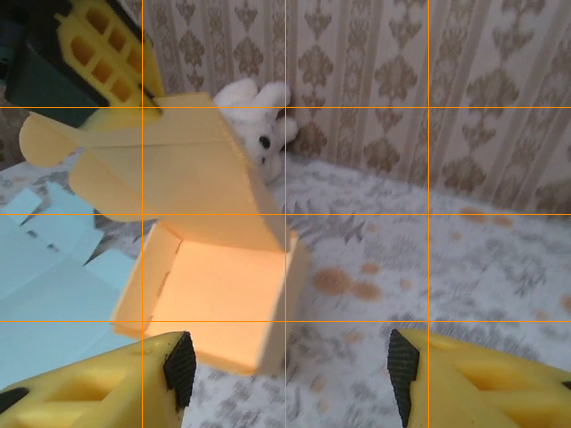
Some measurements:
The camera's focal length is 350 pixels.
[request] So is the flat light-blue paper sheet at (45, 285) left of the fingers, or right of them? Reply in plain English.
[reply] Aligning the TCP with the flat light-blue paper sheet at (45, 285) requires a shift to the left.
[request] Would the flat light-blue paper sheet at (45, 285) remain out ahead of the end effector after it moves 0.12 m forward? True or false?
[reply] true
